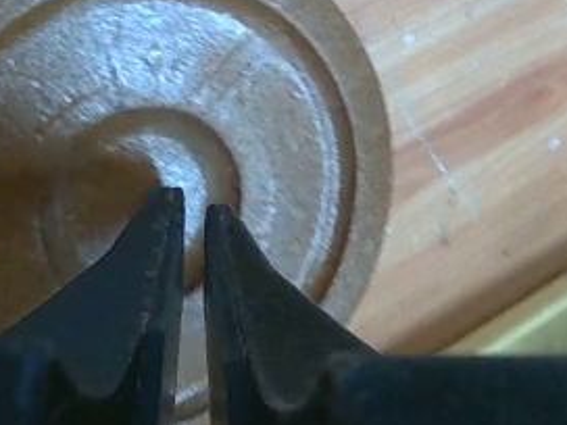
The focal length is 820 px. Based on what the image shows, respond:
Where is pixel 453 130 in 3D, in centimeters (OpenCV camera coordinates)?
(4.0, -2.0, 19.7)

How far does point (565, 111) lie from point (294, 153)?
85 millimetres

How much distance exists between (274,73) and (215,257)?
5.6 centimetres

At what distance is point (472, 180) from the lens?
20.5cm

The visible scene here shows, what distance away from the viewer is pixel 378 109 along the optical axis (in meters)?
0.17

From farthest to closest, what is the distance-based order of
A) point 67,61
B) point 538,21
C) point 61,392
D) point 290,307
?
point 538,21 → point 67,61 → point 290,307 → point 61,392

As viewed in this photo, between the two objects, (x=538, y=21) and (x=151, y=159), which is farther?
(x=538, y=21)

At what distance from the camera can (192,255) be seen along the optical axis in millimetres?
160

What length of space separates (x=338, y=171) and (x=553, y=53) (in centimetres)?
7.1

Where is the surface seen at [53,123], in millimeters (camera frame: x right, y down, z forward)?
(-41, -16, 140)

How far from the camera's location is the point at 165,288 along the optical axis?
10.9 centimetres

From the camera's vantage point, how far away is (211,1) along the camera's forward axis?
0.15m

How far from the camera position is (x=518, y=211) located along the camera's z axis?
0.708 feet

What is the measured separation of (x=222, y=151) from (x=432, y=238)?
0.07 metres

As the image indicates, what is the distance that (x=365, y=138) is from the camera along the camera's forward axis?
171 mm

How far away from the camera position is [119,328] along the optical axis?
0.279 feet

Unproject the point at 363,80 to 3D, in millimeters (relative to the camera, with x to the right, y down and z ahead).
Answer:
(16, -27, 167)

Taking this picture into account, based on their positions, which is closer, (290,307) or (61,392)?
(61,392)

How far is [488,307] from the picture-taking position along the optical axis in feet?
0.73

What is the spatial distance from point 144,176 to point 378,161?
0.05 metres

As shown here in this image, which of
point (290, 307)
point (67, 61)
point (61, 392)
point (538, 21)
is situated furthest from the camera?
point (538, 21)

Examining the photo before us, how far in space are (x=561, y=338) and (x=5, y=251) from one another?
6.22 inches
